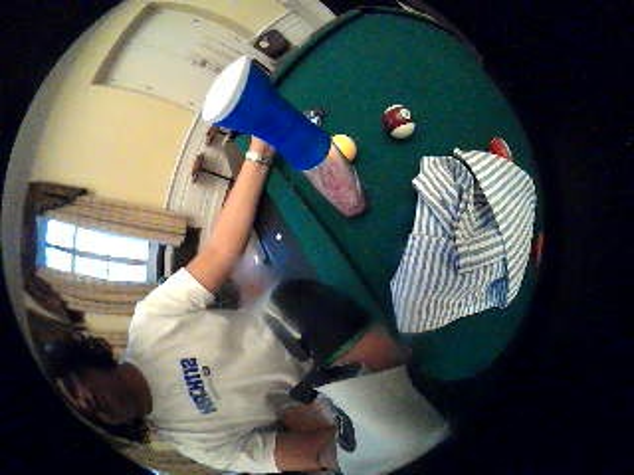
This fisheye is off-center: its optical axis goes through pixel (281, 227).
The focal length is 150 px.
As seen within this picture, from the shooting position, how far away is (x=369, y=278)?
21.7 cm

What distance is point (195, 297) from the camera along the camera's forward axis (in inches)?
12.13

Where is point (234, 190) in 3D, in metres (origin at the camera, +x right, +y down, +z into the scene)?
(-0.112, -0.087, 0.355)

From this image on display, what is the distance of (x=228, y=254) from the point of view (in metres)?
0.358

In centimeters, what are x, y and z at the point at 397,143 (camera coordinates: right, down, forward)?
(20.3, -14.7, 20.6)

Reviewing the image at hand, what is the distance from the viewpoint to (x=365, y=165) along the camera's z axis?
0.820ft

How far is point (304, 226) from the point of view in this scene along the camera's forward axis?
285 millimetres

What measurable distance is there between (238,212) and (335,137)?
26.0 cm

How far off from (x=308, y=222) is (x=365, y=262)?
12.2 centimetres

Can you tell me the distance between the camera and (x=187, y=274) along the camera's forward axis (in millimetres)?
320

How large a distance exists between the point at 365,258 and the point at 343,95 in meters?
0.395

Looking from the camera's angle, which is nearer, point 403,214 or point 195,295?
point 403,214

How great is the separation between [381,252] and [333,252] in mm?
76

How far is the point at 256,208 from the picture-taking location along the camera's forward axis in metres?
0.371

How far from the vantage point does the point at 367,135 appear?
25.0cm

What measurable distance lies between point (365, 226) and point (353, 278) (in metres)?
0.089

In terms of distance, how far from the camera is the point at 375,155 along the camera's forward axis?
0.236 meters

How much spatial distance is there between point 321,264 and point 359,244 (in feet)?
0.236

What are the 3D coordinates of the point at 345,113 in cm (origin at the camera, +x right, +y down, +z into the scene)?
(15.1, -26.6, 29.0)

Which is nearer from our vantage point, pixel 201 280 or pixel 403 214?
pixel 403 214
